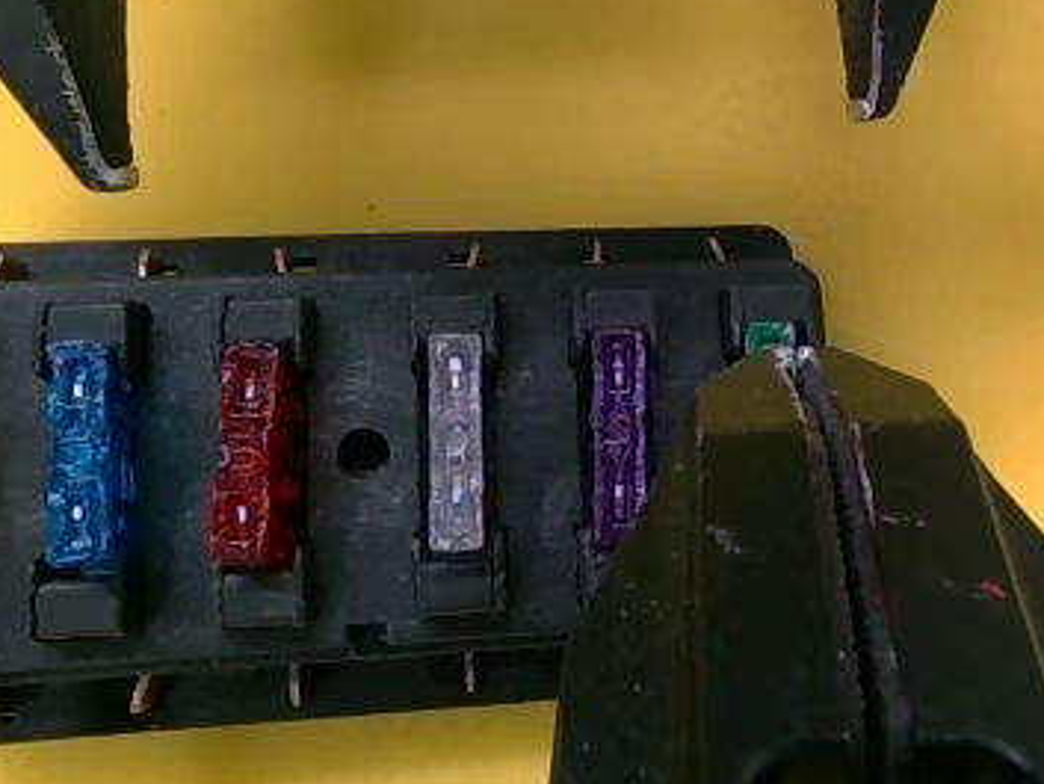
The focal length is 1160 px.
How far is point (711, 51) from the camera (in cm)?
14.2
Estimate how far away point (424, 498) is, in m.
0.10
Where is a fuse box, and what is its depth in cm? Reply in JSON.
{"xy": [193, 483], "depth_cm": 10.2}
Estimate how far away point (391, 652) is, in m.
0.10
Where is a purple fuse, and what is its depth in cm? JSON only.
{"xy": [619, 350], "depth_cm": 10.5}
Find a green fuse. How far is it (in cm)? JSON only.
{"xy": [764, 335], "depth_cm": 11.0}
